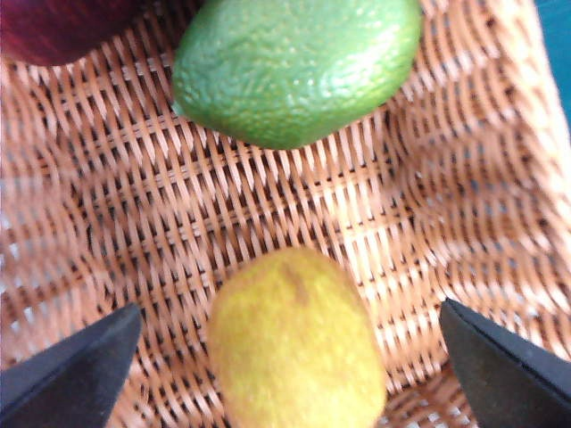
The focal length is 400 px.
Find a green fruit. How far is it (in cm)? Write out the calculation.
Position in the image: (294, 72)
Opposite edges: (172, 74), (408, 74)
Size in pixels = 408 - 172 = 236 px
Physical size: about 7.7 cm
Distance = focal length * physical size / size in pixels = 400 * 7.7 / 236 = 13.1 cm
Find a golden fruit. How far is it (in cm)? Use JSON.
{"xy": [294, 342], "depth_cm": 12.6}
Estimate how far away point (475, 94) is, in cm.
13.1
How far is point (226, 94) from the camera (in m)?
0.127
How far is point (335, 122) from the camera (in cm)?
13.5
